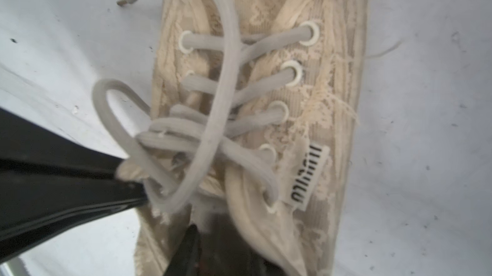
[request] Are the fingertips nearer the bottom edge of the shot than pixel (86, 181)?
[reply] Yes.
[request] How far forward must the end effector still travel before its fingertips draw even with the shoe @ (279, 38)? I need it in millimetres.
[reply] Something like 26 millimetres.
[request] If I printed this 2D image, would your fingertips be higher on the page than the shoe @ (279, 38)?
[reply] No.
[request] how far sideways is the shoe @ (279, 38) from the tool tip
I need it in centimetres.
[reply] 2.2 centimetres right to line up with the shoe @ (279, 38).
